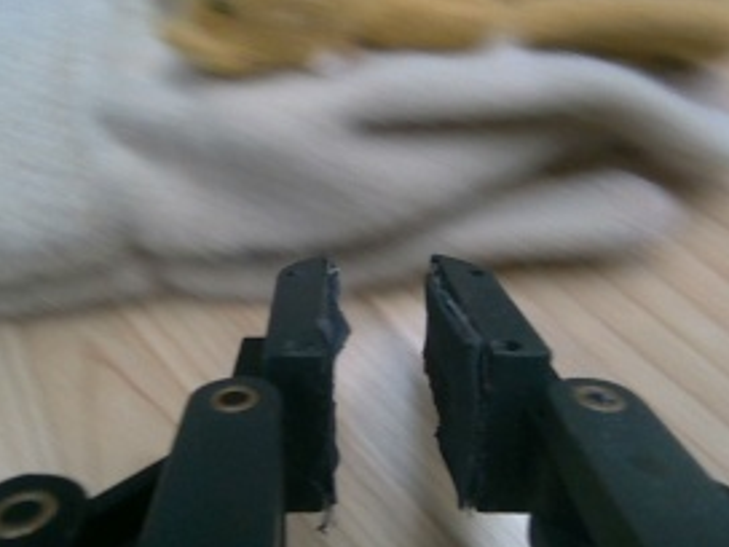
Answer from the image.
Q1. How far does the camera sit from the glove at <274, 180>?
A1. 11.9 centimetres

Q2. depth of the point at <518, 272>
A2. 13.2 centimetres

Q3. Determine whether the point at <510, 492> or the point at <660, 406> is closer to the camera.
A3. The point at <510, 492>

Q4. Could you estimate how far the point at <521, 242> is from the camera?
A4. 13.1 centimetres

